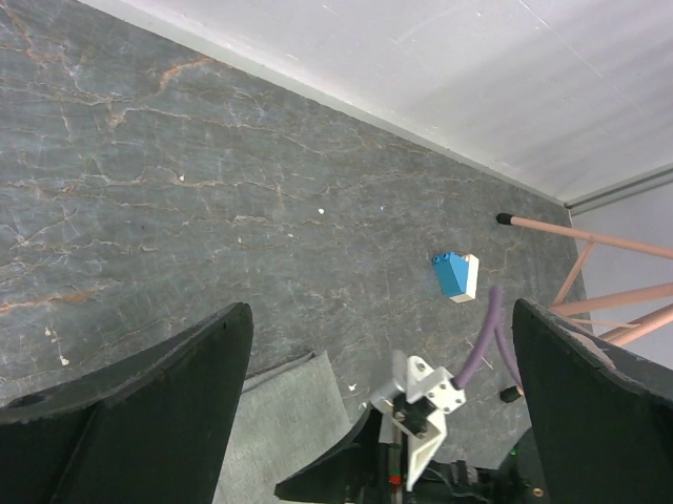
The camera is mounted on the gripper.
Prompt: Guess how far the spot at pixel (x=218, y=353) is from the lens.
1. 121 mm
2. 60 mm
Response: 1. 121 mm

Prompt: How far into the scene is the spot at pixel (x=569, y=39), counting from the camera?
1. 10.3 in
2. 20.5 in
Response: 2. 20.5 in

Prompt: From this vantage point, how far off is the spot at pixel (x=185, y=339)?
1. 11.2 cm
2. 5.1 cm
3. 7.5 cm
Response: 1. 11.2 cm

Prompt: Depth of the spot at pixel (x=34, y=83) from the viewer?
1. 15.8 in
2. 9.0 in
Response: 1. 15.8 in

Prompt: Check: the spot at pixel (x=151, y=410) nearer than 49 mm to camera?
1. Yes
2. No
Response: 2. No

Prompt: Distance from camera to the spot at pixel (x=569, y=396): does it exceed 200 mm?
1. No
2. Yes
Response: 1. No

